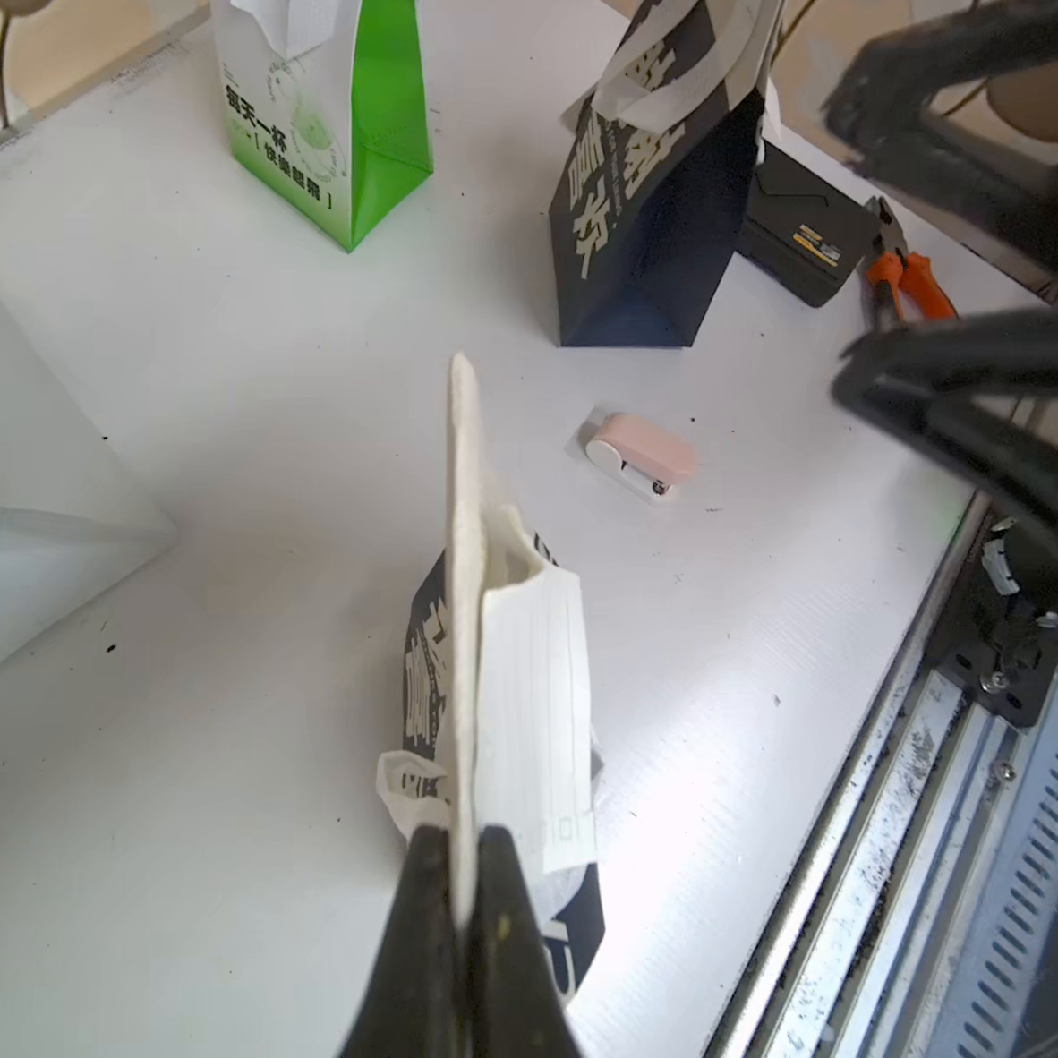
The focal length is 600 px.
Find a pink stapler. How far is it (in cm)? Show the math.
Location: (635, 451)
Edges: (600, 426), (682, 482)
Span in the image = sqrt((682 - 600)**2 + (482 - 426)**2) = 99 px
Actual span ~ 6.3 cm
Distance = focal length * actual span / span in the image = 600 * 6.3 / 99 = 38.2 cm
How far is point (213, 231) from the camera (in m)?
0.436
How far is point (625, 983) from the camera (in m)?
0.307
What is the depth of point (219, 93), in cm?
48.0
